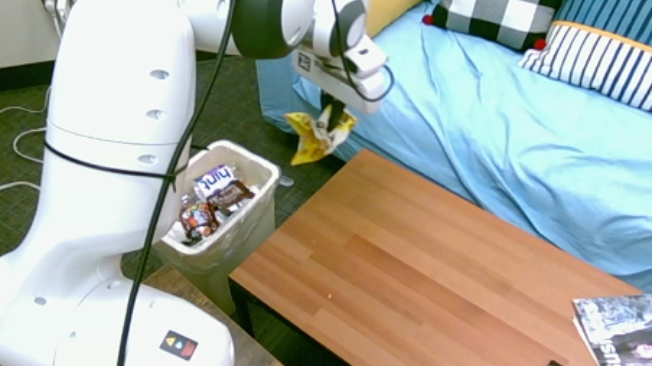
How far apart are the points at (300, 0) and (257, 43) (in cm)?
5.1
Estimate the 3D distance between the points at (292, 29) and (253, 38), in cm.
3.4
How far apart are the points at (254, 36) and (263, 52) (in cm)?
1.9
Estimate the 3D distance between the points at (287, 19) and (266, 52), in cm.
3.7
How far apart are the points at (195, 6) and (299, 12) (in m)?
0.086
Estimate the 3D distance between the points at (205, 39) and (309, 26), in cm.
9.1
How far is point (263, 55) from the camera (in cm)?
49.2
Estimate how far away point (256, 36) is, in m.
0.471
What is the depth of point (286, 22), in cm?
46.7
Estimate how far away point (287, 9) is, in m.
0.462
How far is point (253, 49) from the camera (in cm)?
48.5
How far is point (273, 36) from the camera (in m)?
0.470
